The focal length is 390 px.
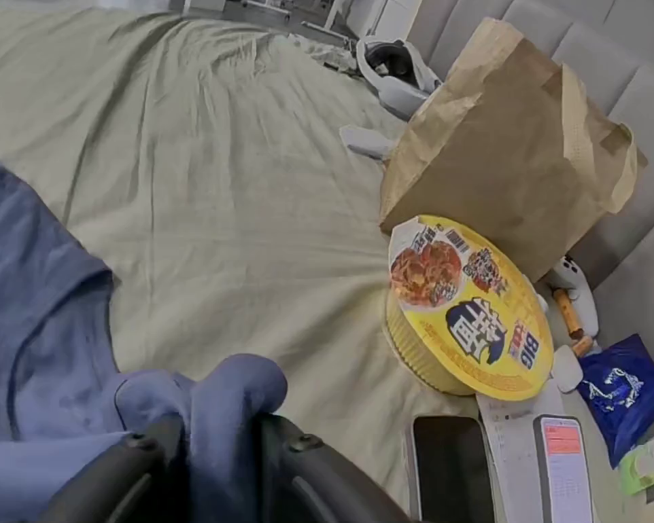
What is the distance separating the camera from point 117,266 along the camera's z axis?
10.15 inches

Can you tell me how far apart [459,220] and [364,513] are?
1.192ft

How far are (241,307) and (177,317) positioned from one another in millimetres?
51

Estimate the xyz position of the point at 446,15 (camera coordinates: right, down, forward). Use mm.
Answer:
(313, -558, 775)

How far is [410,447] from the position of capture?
264 mm

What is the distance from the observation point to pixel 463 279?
1.108 ft

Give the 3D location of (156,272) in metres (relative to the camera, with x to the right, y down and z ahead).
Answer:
(-0.127, 0.009, 0.271)

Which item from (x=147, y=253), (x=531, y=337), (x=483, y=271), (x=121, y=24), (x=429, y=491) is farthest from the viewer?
(x=121, y=24)

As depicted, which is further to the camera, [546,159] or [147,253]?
[546,159]

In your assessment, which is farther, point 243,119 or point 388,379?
point 243,119

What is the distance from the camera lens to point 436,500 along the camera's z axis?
0.240 meters

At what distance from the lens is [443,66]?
2.622ft

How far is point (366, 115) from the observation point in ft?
2.102

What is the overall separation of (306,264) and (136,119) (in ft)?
0.856

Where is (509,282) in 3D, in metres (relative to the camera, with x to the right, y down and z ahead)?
(0.184, 0.021, 0.367)

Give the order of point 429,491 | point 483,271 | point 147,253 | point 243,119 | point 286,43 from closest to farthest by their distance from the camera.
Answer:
point 429,491 < point 147,253 < point 483,271 < point 243,119 < point 286,43

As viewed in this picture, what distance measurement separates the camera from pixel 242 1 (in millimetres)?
3056

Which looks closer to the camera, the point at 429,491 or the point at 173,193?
the point at 429,491

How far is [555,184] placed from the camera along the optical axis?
1.145ft

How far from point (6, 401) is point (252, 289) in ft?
0.648

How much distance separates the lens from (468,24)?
2.364 feet

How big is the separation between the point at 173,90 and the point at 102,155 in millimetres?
190

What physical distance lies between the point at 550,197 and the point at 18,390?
47.3 centimetres
